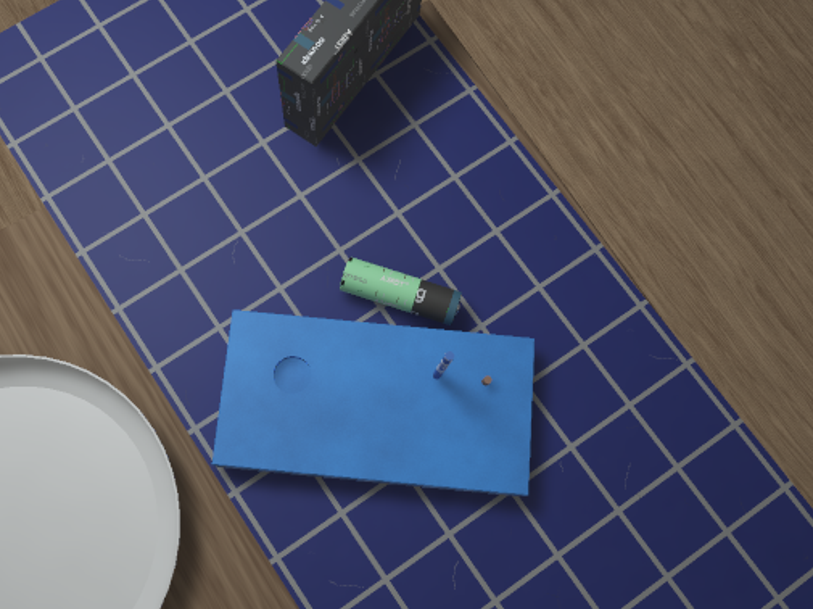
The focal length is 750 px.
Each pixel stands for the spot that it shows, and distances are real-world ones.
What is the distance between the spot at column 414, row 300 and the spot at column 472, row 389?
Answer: 6.1 centimetres.
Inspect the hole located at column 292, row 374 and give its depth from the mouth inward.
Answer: 0.4 centimetres.
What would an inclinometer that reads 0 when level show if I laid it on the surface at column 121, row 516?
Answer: 0 degrees.
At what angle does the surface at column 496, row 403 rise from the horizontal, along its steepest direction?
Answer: 0 degrees.
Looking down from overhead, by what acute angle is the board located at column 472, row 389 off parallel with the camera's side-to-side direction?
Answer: 4 degrees.
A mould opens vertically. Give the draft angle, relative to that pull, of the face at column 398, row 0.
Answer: 0 degrees.
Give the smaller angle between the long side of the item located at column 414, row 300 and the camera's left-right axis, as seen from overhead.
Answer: 17 degrees.
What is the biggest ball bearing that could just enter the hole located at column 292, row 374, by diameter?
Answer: 2.2 centimetres.
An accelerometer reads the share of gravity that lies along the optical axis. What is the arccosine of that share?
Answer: 17 degrees.
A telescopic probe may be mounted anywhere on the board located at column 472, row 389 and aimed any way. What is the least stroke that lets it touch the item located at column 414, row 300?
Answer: 0.5 centimetres.
